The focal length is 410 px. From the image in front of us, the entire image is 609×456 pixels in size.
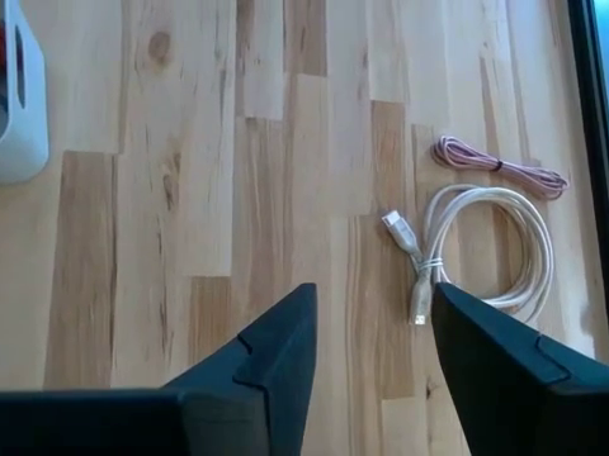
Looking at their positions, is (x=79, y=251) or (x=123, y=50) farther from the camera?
(x=123, y=50)

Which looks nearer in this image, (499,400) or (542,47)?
(499,400)

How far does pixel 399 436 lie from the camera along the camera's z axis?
1.195ft

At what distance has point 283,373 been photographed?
0.069m

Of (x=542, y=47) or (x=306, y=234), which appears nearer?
(x=306, y=234)

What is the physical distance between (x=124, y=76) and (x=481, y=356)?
0.380 meters

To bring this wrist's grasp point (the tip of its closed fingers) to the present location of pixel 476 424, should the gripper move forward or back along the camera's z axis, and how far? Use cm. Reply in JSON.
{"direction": "back", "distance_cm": 2.9}

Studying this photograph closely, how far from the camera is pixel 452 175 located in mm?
417

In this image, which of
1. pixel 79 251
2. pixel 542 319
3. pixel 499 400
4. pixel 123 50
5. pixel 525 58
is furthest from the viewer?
pixel 525 58

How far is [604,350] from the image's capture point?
1.386 ft

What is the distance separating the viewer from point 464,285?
40.0 centimetres

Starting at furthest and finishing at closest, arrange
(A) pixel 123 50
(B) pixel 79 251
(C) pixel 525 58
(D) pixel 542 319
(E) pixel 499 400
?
(C) pixel 525 58 → (D) pixel 542 319 → (A) pixel 123 50 → (B) pixel 79 251 → (E) pixel 499 400

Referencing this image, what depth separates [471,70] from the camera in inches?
17.46

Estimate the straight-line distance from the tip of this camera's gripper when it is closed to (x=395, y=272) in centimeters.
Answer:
28.9

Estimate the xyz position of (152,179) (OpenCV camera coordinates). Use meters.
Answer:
(-0.126, -0.041, 0.358)

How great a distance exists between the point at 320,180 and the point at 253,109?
3.54 inches

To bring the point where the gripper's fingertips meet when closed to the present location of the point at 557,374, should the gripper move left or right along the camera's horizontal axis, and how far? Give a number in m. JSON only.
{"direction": "right", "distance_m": 0.017}

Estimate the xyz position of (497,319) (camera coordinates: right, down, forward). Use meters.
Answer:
(0.038, 0.018, 0.078)

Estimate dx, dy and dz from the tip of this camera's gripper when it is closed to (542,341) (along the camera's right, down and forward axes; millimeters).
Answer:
(21, 1, -39)

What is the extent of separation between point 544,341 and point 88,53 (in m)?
0.408

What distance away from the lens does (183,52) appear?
1.250 feet

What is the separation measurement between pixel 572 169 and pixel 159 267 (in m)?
0.455

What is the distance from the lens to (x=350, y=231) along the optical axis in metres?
0.386

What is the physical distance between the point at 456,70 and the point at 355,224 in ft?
0.704

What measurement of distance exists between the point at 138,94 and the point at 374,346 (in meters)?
0.305

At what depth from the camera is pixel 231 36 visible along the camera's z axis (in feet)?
1.288

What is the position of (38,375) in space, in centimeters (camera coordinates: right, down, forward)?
(-19.5, 10.9, 32.0)
